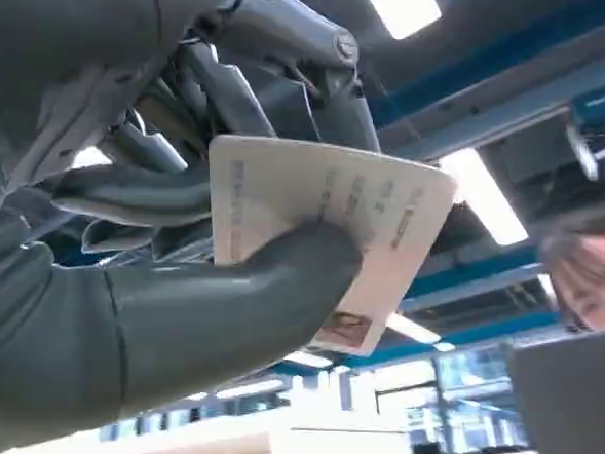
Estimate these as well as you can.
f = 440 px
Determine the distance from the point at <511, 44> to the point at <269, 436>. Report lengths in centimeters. ~190.7 cm
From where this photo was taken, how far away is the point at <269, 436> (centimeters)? ~34.3 cm
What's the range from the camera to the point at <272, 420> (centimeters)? ~34.8 cm
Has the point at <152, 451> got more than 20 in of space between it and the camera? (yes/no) No
